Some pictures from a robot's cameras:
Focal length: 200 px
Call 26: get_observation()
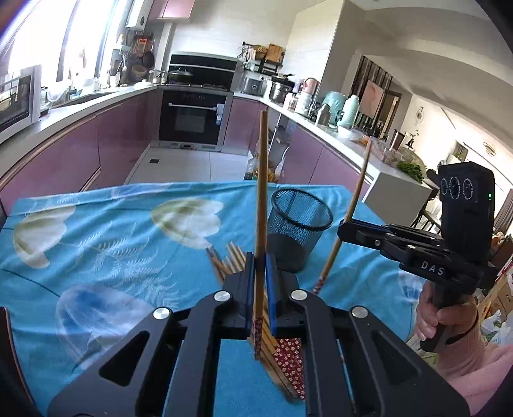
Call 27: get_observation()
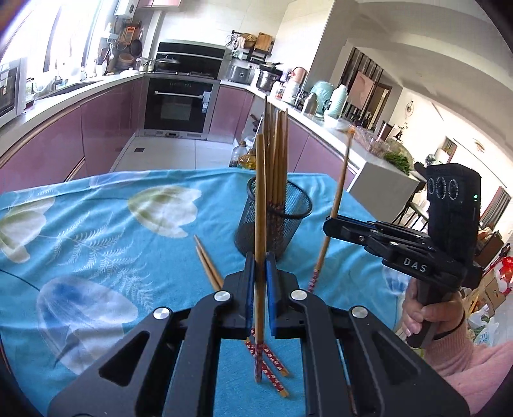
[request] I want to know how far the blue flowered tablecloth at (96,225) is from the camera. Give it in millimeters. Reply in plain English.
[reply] The blue flowered tablecloth at (96,225) sits about 213 millimeters away.
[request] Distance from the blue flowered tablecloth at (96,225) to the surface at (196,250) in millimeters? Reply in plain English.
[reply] They're about 158 millimeters apart.
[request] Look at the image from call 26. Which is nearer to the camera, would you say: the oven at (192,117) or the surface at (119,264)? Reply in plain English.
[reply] That would be the surface at (119,264).
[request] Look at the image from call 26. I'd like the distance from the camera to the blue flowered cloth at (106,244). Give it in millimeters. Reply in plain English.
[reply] It's about 215 millimeters away.
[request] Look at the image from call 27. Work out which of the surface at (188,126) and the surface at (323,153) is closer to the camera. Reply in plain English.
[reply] The surface at (323,153) is closer to the camera.
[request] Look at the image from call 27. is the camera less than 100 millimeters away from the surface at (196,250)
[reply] nope
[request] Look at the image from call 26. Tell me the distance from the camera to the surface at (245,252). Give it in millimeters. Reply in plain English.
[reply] The surface at (245,252) sits about 286 millimeters away.
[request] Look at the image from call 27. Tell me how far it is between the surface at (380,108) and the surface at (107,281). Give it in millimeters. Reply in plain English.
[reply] Best guess: 4880 millimeters.
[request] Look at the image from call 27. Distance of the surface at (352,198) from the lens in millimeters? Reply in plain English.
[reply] The camera is 515 millimeters from the surface at (352,198).
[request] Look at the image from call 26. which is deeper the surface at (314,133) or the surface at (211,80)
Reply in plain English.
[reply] The surface at (211,80) is farther.
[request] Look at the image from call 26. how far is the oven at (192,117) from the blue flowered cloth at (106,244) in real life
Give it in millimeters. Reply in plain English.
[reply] Roughly 2159 millimeters.
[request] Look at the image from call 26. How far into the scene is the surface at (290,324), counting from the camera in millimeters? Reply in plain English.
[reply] Around 68 millimeters.
